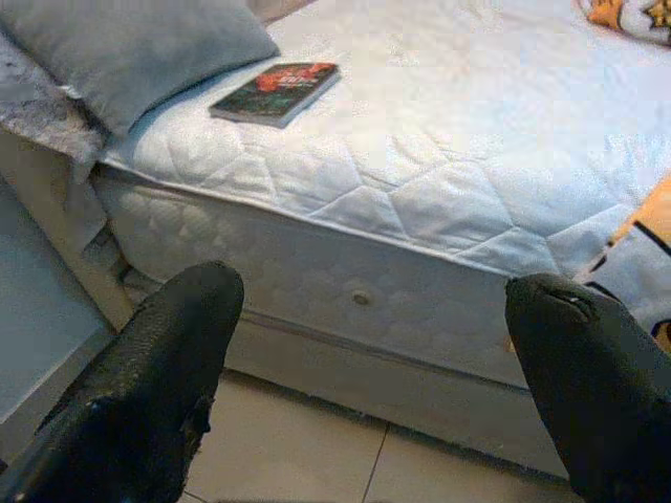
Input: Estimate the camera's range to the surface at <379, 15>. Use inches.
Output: 40.4 in
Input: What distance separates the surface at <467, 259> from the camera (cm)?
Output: 48.2 cm
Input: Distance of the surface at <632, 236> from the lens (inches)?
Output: 16.5 in
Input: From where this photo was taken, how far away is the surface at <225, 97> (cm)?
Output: 68.9 cm
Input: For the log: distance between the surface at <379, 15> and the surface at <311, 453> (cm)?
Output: 99.7 cm
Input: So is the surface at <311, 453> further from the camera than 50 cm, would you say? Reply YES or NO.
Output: YES
